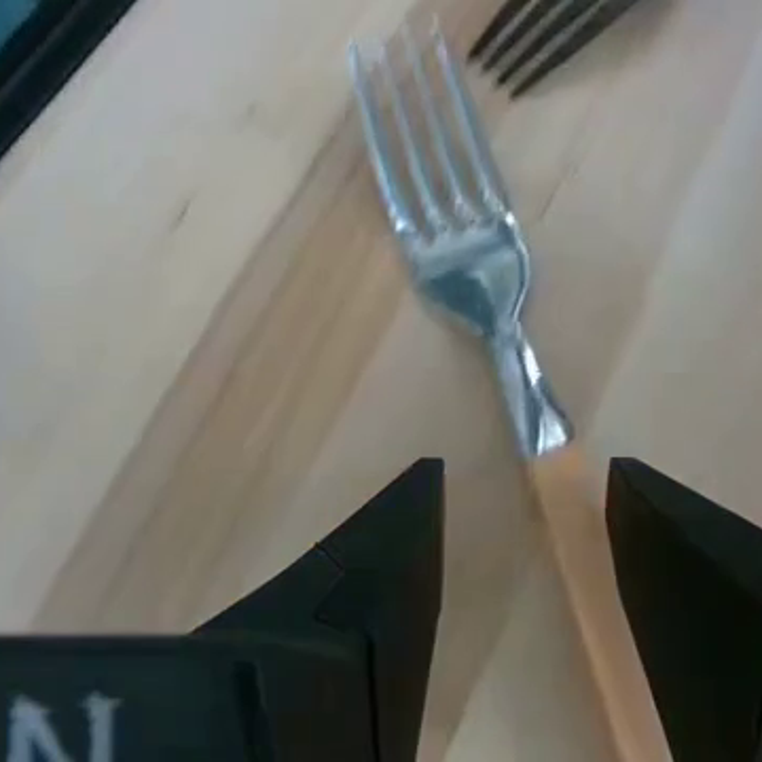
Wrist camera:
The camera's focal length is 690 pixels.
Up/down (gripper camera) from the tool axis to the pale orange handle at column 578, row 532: down
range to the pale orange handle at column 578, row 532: 12 cm
